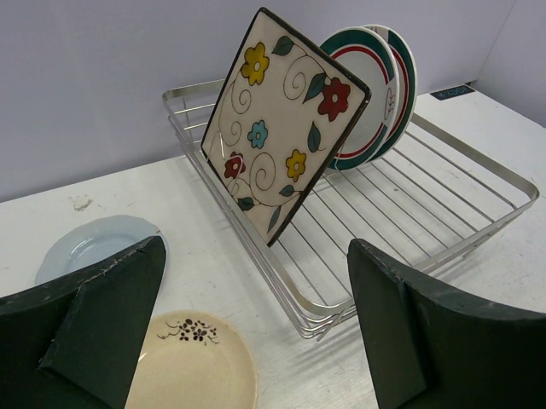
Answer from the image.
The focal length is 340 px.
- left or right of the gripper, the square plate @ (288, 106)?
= right
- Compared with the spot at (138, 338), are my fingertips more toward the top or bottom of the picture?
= top
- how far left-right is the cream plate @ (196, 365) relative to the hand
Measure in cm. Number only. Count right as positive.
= -6.5
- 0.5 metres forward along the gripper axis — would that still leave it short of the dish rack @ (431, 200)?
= nope
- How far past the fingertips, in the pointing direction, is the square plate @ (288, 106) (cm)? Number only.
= 24.0
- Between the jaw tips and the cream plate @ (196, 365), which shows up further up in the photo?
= the jaw tips
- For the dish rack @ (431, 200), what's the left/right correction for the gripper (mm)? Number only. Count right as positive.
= 253
